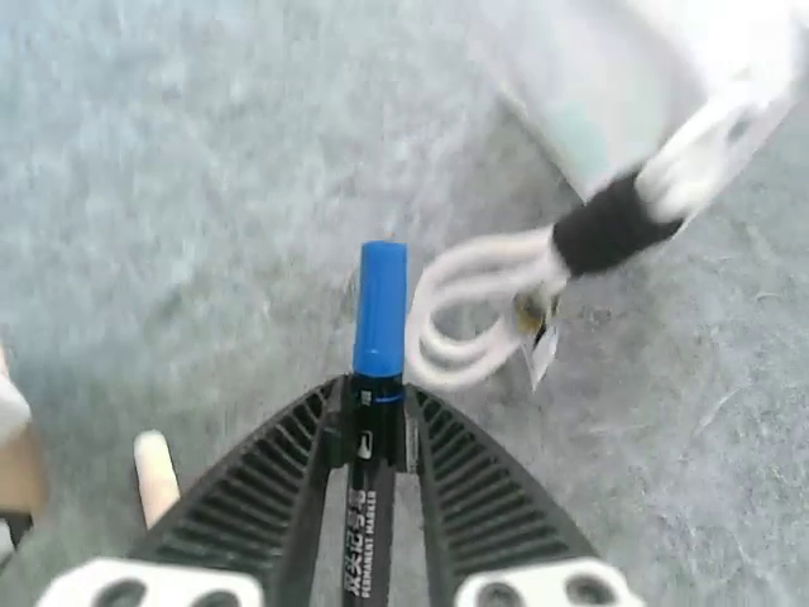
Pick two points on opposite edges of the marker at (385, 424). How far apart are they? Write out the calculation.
Actual size ≈ 1.0 cm
Endpoints: (355, 423), (402, 425)
Size in the image = √((402 - 355)² + (425 - 423)²) = 47 px
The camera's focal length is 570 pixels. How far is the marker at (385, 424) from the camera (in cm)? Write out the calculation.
Depth = focal length · actual size / size in the image = 570 · 1.0 / 47 = 12.1 cm
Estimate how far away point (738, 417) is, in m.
0.267
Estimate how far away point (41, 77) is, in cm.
27.2
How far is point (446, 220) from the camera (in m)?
0.281
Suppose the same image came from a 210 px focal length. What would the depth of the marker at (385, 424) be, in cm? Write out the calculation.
Depth = focal length · actual size / size in the image = 210 · 1.0 / 47 = 4.5 cm
